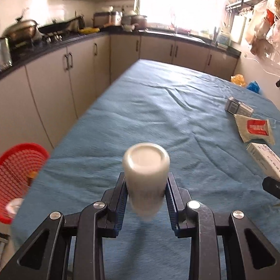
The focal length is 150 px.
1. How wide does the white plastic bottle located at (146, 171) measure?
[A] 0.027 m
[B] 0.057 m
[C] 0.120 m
A
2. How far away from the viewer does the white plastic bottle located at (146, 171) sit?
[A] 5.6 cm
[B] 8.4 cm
B
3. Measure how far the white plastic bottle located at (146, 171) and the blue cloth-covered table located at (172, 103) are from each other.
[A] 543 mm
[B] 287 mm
B
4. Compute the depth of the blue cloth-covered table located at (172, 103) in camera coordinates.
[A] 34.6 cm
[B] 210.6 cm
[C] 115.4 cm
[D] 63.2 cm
A
